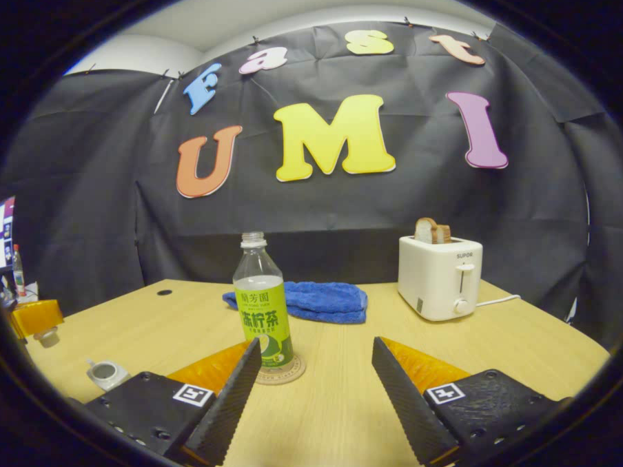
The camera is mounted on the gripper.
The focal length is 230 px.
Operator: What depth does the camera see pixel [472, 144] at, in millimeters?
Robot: 446 millimeters
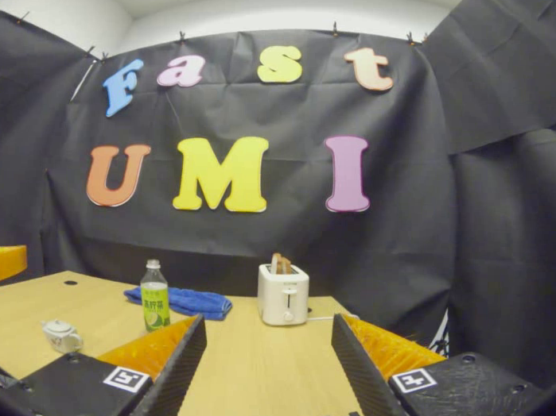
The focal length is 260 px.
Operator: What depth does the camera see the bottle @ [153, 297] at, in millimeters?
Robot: 472 millimeters
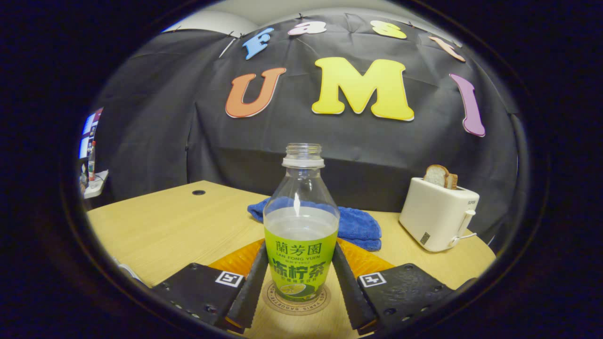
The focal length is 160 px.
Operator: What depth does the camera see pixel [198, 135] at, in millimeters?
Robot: 715 millimeters
